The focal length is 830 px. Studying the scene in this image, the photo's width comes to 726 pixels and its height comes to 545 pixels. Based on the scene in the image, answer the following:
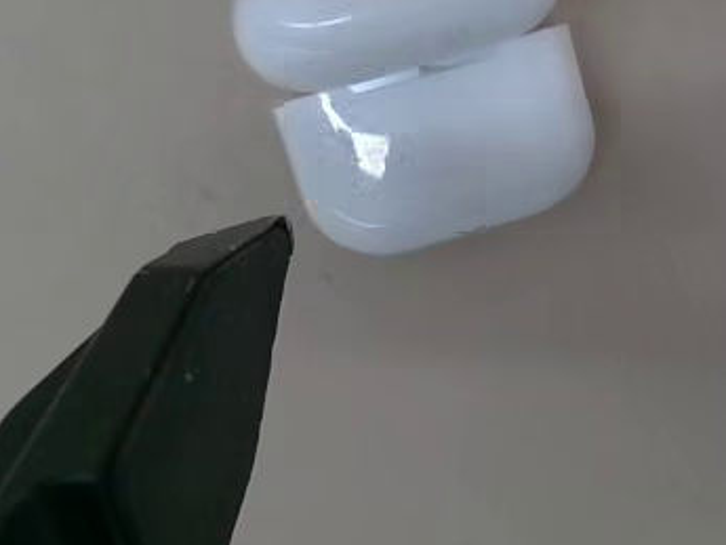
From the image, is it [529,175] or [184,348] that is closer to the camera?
[184,348]

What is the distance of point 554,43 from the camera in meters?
0.120

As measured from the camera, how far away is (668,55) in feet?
0.431

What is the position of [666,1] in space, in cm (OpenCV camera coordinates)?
(5.0, -4.5, 13.0)

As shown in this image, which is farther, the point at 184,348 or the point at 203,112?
the point at 203,112

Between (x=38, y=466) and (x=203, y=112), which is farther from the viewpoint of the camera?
(x=203, y=112)

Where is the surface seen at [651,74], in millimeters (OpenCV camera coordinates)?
(48, -33, 132)

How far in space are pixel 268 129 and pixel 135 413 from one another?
8.1cm

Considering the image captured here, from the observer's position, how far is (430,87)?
0.397 feet

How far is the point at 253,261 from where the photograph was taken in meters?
0.092

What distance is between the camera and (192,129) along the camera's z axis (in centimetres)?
14.1

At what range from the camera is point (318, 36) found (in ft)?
0.372

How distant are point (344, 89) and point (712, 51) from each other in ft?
0.203

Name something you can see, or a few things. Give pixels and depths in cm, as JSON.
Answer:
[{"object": "white case", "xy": [426, 83], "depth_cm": 12.1}]

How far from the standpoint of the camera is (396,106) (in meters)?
0.122

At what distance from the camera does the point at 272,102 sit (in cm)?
13.9
